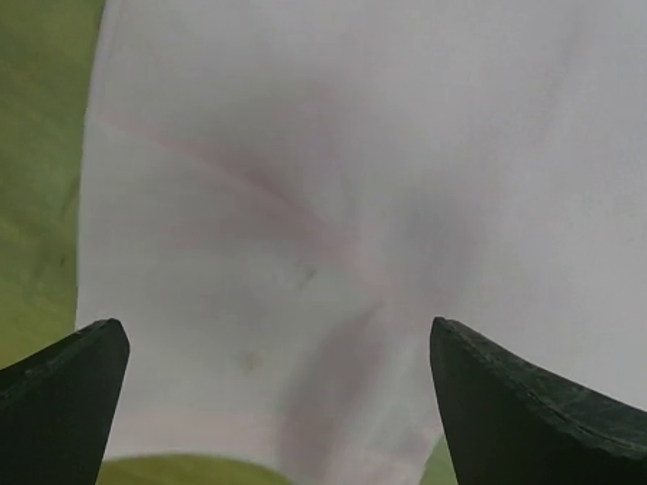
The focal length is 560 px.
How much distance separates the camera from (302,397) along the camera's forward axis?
8.66 inches

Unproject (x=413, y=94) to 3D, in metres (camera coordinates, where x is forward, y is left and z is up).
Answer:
(0.196, -0.030, 0.050)

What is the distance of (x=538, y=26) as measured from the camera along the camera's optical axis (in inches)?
7.62

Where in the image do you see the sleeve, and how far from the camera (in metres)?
[309,264], 0.207 metres

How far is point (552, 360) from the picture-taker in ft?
0.732

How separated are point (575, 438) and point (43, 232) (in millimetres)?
184

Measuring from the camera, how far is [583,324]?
22.0cm

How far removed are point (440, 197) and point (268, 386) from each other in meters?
0.097

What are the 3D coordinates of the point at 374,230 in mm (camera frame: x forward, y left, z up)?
(206, -18, 4)

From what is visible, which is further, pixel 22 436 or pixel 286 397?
pixel 286 397

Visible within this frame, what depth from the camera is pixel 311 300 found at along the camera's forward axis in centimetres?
21.1

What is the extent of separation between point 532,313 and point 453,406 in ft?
0.324

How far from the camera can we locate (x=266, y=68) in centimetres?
19.1

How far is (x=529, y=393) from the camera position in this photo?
0.094 m

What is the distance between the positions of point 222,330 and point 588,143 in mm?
149

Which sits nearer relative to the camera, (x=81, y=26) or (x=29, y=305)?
(x=81, y=26)

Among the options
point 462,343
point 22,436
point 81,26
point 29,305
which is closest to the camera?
point 22,436

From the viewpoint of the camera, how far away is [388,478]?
0.758 ft
